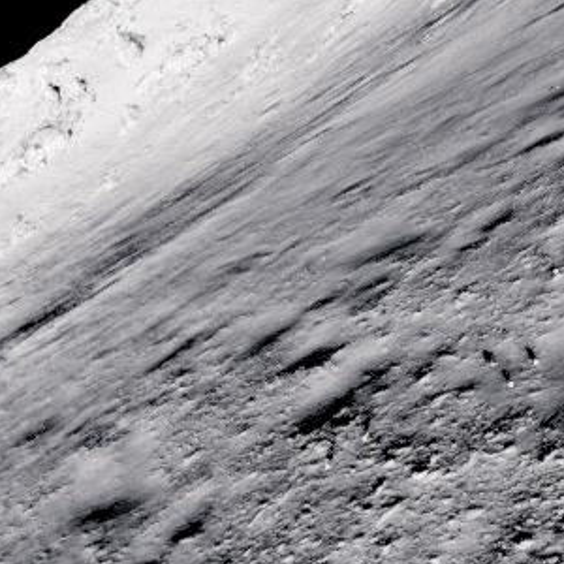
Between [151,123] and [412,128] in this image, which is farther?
[151,123]

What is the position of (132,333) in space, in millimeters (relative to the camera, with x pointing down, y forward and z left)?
(986, 10905, 2625)

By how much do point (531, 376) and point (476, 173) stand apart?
4577 mm

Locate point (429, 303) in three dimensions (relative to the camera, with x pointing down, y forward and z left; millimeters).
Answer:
(216, 5364, -1340)

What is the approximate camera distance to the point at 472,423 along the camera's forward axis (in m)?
3.60

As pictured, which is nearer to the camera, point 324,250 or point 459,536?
point 459,536

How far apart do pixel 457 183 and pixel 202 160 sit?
28.3m

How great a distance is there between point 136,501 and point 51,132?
186 ft

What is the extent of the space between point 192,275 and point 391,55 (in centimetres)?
1740

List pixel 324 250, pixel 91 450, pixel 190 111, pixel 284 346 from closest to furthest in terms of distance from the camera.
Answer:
1. pixel 284 346
2. pixel 91 450
3. pixel 324 250
4. pixel 190 111

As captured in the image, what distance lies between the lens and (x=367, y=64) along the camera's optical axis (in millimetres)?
27625

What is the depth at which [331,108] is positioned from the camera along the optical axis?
79.2ft

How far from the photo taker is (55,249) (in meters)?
39.7

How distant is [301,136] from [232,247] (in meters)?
11.2

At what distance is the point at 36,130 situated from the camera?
198ft

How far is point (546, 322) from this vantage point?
163 inches

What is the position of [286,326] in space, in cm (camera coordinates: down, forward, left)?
(53, 684, -7)

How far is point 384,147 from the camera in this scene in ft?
40.8

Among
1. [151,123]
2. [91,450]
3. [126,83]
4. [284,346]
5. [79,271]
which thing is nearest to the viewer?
[284,346]

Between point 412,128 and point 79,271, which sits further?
point 79,271

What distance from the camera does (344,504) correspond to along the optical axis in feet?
11.8

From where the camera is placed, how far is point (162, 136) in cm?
4642

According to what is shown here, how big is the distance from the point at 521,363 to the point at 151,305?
918 centimetres
